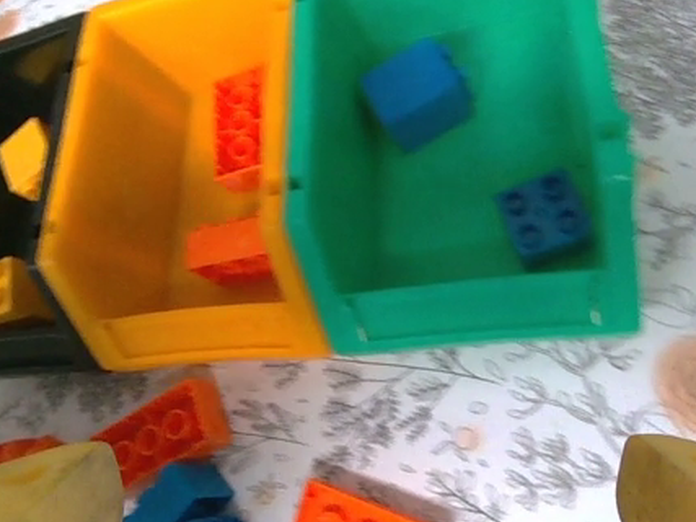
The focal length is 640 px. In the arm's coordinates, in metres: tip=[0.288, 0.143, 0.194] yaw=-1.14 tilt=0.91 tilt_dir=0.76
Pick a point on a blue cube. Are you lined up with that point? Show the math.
Blue cube: at (418, 90)
Going straight down, the gripper lands at: (548, 484)
Error right in the image ≈ -0.031 m
Error up in the image ≈ 0.166 m
Image right, in the arm's axes = (cos(yaw), sin(yaw)) = (cos(-1.14), sin(-1.14)) = (0.418, -0.909)
Image up, in the arm's axes = (-sin(yaw), cos(yaw)) = (0.909, 0.418)
Move = error right × image right + error up × image up = -0.031 × (0.418, -0.909) + 0.166 × (0.909, 0.418) = (0.138, 0.098) m
New position = tip + move = (0.288, 0.143) + (0.138, 0.098) = (0.426, 0.241) m
Length of the move = √(0.138² + 0.098²) = 0.169 m
Lined up (within 0.02 m)? 0.169 ≥ 0.02, so no
